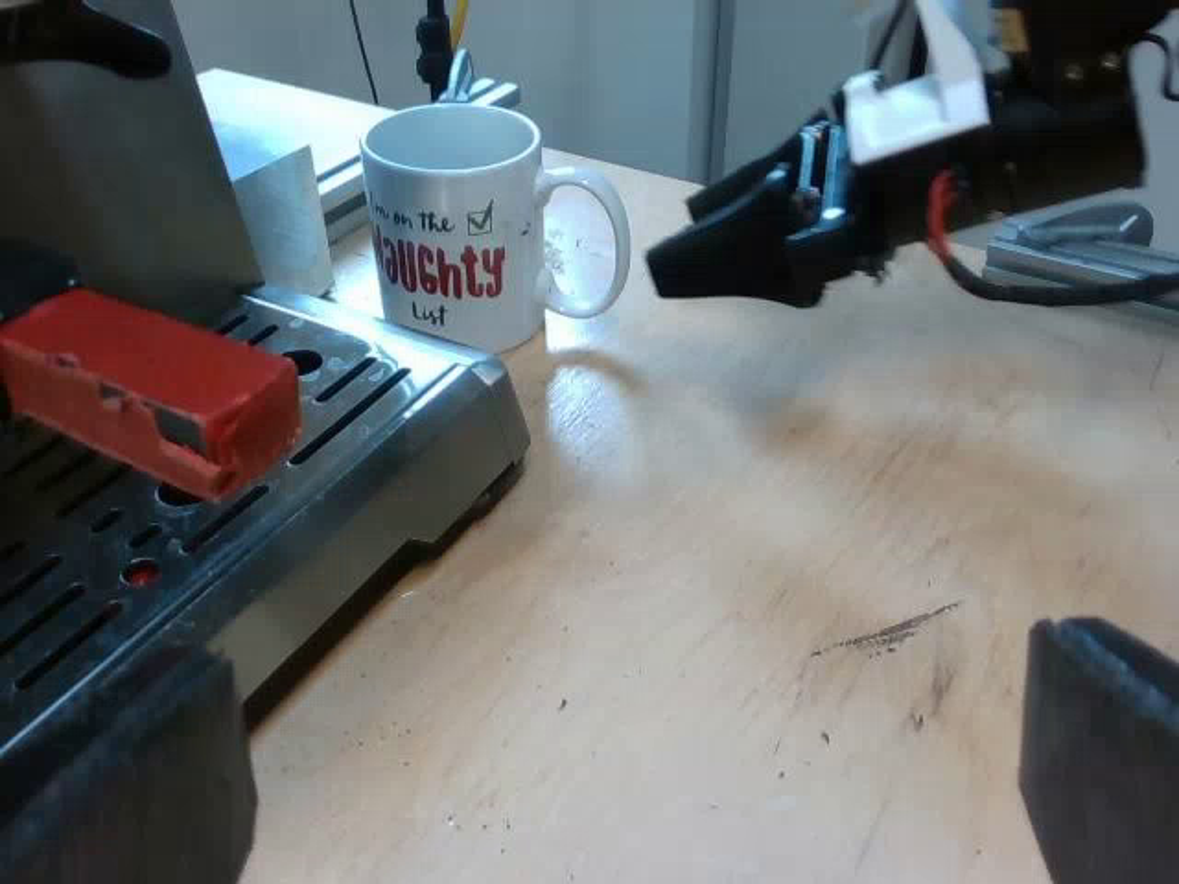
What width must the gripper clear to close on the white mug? 0.112 m
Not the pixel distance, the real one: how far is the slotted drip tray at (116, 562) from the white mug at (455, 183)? 0.214 m
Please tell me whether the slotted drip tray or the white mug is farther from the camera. the white mug
